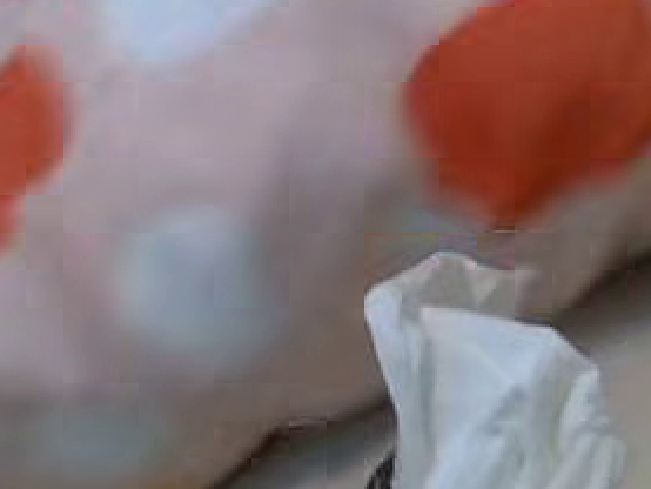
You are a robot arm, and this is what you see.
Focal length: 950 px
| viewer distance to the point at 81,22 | 20 cm |
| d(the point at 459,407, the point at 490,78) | 12 cm |
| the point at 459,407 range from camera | 8 cm |
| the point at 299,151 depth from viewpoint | 19 cm |
